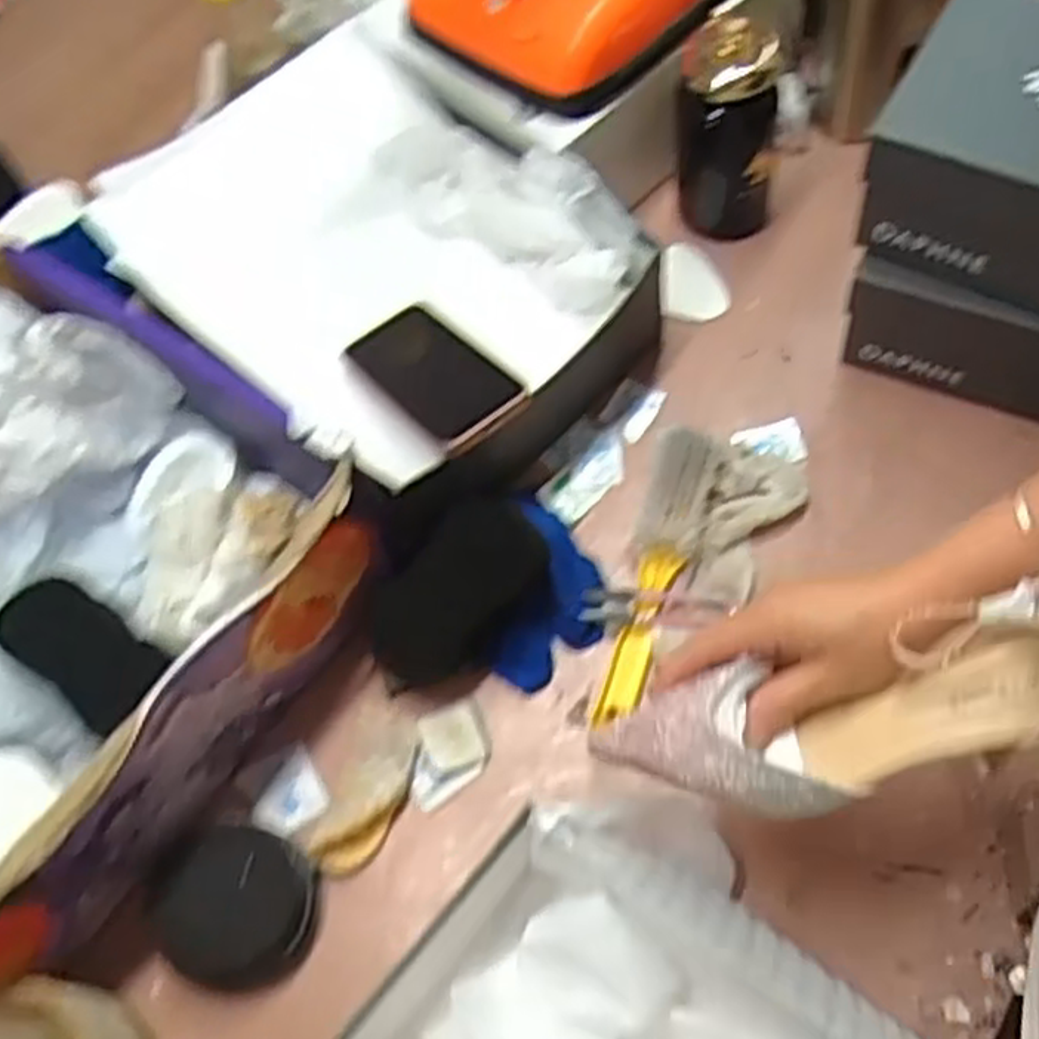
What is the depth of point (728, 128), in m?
0.756
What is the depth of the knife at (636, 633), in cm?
67.6
